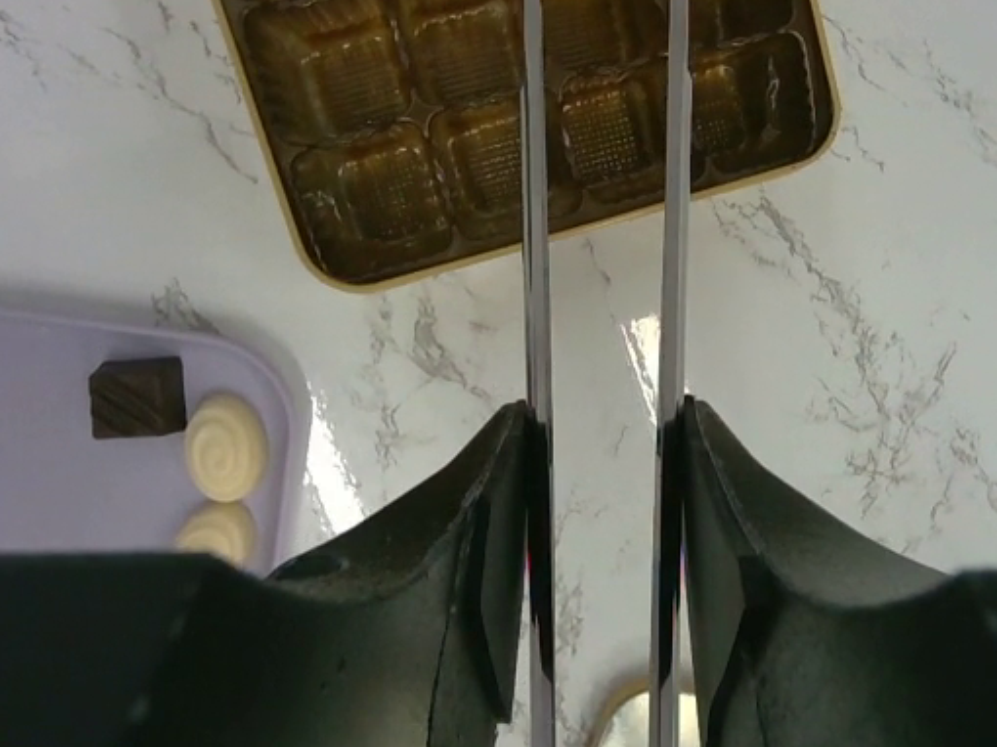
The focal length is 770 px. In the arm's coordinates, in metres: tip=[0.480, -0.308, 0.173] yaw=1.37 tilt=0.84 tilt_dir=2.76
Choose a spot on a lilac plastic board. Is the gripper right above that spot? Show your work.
Lilac plastic board: at (57, 489)
Going straight down, the gripper lands at: (532, 348)
Error right in the picture ≈ -0.169 m
Error up in the picture ≈ -0.046 m
Picture right, in the arm's axes = (cos(yaw), sin(yaw)) = (cos(1.37), sin(1.37)) = (0.199, 0.980)
Picture up, in the arm's axes = (-sin(yaw), cos(yaw)) = (-0.980, 0.199)
Move = error right × picture right + error up × picture up = -0.169 × (0.199, 0.980) + (-0.046) × (-0.980, 0.199) = (0.011, -0.175) m
Goal = tip + move = (0.480, -0.308) + (0.011, -0.175) = (0.491, -0.483) m
Distance to move = √(0.011² + (-0.175)²) = 0.175 m
Lined up (within 0.02 m)? 0.175 ≥ 0.02, so no
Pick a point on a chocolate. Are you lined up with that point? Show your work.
Chocolate: at (135, 395)
Going straight down, the gripper lands at: (532, 348)
Error right in the picture ≈ -0.138 m
Error up in the picture ≈ -0.011 m
Picture right, in the arm's axes = (cos(yaw), sin(yaw)) = (cos(1.37), sin(1.37)) = (0.199, 0.980)
Picture up, in the arm's axes = (-sin(yaw), cos(yaw)) = (-0.980, 0.199)
Move = error right × picture right + error up × picture up = -0.138 × (0.199, 0.980) + (-0.011) × (-0.980, 0.199) = (-0.017, -0.137) m
Goal = tip + move = (0.480, -0.308) + (-0.017, -0.137) = (0.463, -0.445) m
Distance to move = √((-0.017)² + (-0.137)²) = 0.138 m
Lined up (within 0.02 m)? 0.138 ≥ 0.02, so no
